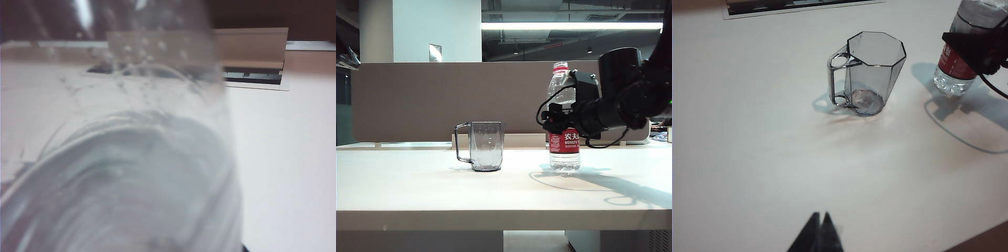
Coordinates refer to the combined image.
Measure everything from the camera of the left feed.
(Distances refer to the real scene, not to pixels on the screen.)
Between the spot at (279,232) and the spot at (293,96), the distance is 20 cm.
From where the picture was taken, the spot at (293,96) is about 32 cm away.
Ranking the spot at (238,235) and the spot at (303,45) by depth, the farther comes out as the spot at (303,45).
